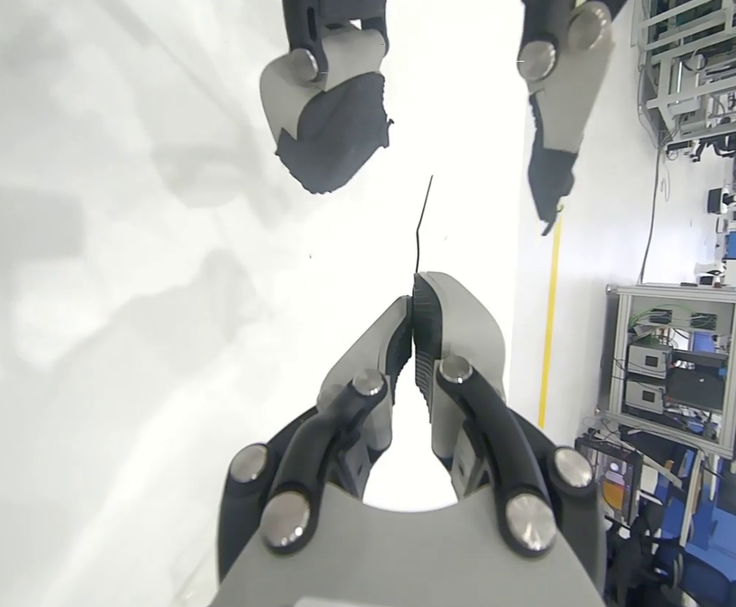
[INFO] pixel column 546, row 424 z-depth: 84.8 inches
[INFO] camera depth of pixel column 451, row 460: 3.4 inches
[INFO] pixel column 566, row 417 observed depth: 92.5 inches
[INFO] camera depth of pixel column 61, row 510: 8.9 inches
